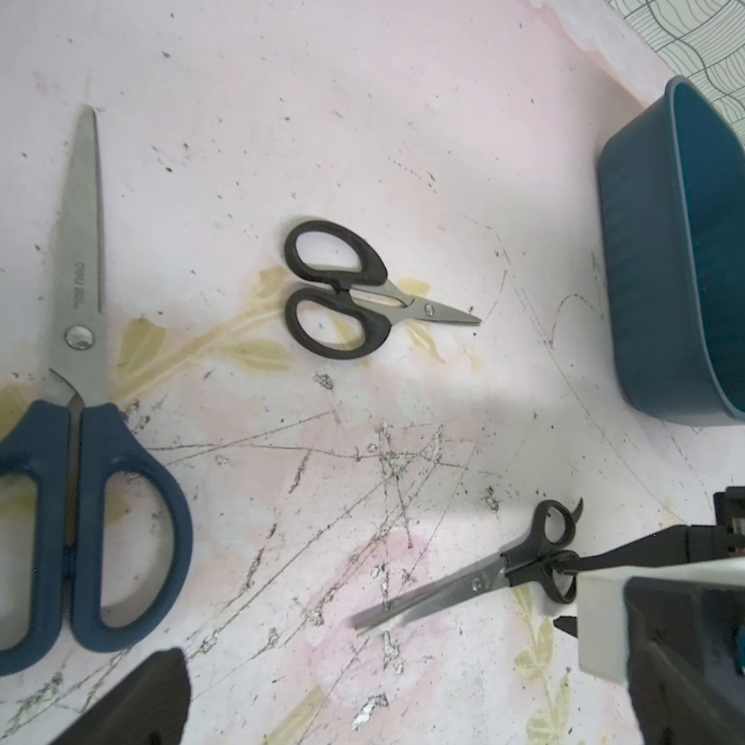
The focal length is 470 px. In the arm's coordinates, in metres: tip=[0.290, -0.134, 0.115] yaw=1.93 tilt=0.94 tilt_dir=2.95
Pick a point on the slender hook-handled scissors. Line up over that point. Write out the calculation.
Slender hook-handled scissors: at (537, 561)
Going straight down, the gripper lands at: (253, 623)
Gap right in the picture ≈ 0.152 m
Gap up in the picture ≈ 0.020 m
Picture right, in the arm's axes = (cos(yaw), sin(yaw)) = (cos(1.93), sin(1.93)) = (-0.352, 0.936)
Picture up, in the arm's axes = (-sin(yaw), cos(yaw)) = (-0.936, -0.352)
Move = gap right · picture right + gap up · picture up = 0.152 · (-0.352, 0.936) + 0.020 · (-0.936, -0.352) = (-0.072, 0.135) m
Goal = tip + move = (0.290, -0.134) + (-0.072, 0.135) = (0.218, 0.001) m
Length of the move = √((-0.072)² + 0.135²) = 0.153 m
Lined up to begin with (within 0.02 m)? 0.153 ≥ 0.02, so no
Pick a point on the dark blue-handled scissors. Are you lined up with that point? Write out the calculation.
Dark blue-handled scissors: at (33, 453)
Going straight down, the gripper lands at: (253, 623)
Gap right in the picture ≈ -0.072 m
Gap up in the picture ≈ 0.048 m
Picture right, in the arm's axes = (cos(yaw), sin(yaw)) = (cos(1.93), sin(1.93)) = (-0.352, 0.936)
Picture up, in the arm's axes = (-sin(yaw), cos(yaw)) = (-0.936, -0.352)
Move = gap right · picture right + gap up · picture up = -0.072 · (-0.352, 0.936) + 0.048 · (-0.936, -0.352) = (-0.020, -0.084) m
Goal = tip + move = (0.290, -0.134) + (-0.020, -0.084) = (0.270, -0.218) m
Length of the move = √((-0.020)² + (-0.084)²) = 0.086 m
Lined up (within 0.02 m)? 0.086 ≥ 0.02, so no
